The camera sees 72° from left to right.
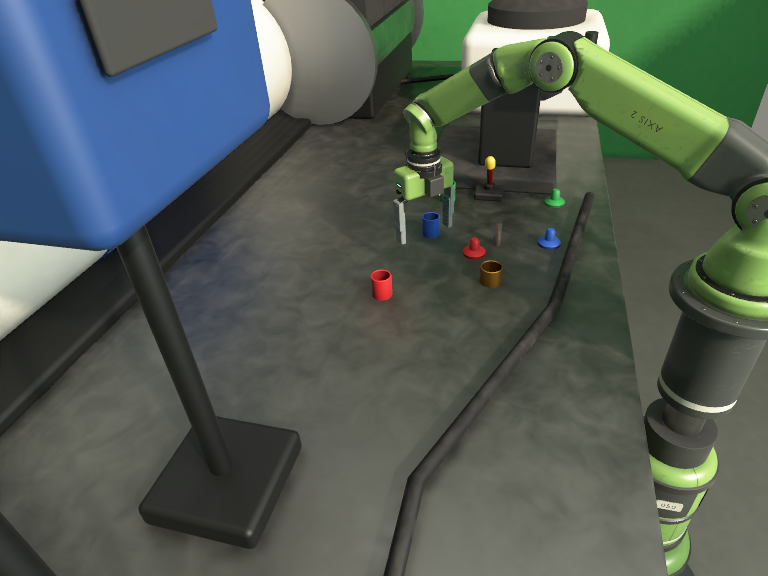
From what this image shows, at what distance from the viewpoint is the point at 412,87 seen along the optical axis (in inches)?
83.62

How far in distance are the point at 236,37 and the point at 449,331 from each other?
25.06 inches

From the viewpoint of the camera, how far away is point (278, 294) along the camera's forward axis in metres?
1.06

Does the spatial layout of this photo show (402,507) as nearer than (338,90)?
Yes

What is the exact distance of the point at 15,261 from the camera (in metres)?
0.84

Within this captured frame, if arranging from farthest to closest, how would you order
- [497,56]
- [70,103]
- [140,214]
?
[497,56], [140,214], [70,103]

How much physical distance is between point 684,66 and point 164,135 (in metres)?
3.35

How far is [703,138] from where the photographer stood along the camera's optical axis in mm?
659

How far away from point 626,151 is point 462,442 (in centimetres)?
307.3

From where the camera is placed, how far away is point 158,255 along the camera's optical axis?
115.1 centimetres

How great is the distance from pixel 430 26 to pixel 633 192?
1.52m

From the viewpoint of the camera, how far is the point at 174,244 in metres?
1.18

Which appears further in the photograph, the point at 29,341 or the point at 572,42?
the point at 29,341

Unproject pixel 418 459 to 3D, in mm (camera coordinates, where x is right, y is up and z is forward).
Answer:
(48, -238, 739)

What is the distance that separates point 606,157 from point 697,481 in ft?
9.28

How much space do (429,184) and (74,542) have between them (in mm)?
768

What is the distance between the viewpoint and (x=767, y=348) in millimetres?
1943

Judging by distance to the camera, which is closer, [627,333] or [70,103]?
[70,103]

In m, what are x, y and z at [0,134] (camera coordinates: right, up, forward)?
(-0.205, 0.082, 0.285)

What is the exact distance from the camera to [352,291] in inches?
41.67

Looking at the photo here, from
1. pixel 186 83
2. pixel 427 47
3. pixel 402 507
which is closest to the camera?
pixel 186 83

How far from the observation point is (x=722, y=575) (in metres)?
1.33

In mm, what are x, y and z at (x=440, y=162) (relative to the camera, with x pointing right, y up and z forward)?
(106, 236, 1002)
